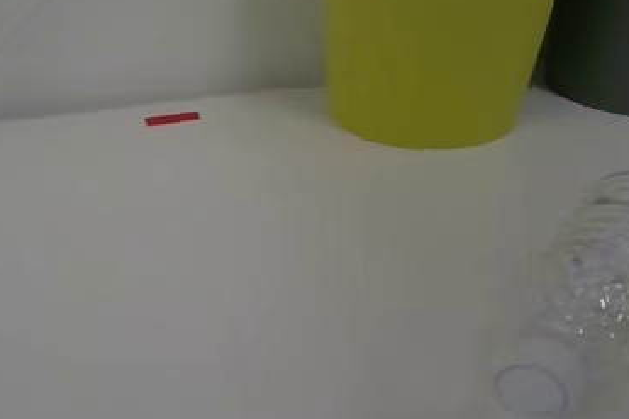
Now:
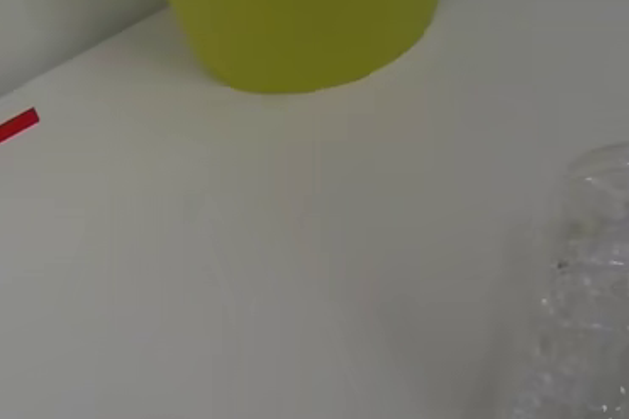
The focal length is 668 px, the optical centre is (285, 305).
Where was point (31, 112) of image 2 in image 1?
[195, 114]
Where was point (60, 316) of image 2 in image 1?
[188, 221]
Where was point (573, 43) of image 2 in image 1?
[609, 167]
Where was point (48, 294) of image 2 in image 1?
[182, 208]
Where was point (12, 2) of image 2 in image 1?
[212, 40]
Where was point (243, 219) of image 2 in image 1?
[342, 202]
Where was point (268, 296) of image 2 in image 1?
[351, 243]
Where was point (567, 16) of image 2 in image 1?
[607, 153]
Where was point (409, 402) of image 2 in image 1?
[443, 318]
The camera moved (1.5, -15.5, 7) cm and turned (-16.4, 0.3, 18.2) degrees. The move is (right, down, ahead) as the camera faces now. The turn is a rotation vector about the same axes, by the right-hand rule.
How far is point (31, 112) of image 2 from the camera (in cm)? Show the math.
Same point in image 1: (195, 114)
Lens distortion: small
Corrected for the turn = (195, 114) rotated by (16.4, -0.3, -18.2) degrees = (84, -69)
Shift in y = -69 - 112 = -181 px
Pixels from centre = -69 - 305 = -374 px
Depth = (focal length · move down - pixels from centre · move ahead) / shift = (668 · (-15.5) - (-374) · 7) / (-181) = (-10354 - (-2618)) / (-181) = -7736 / (-181) = 42.7 cm
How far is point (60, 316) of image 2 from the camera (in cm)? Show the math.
Same point in image 1: (188, 221)
Lens distortion: small
Corrected for the turn = (188, 221) rotated by (16.4, -0.3, -18.2) degrees = (122, 56)
Shift in y = 56 - 316 = -260 px
Pixels from centre = 56 - 305 = -249 px
Depth = (focal length · move down - pixels from centre · move ahead) / shift = (668 · (-15.5) - (-249) · 7) / (-260) = (-10354 - (-1743)) / (-260) = -8611 / (-260) = 33.1 cm
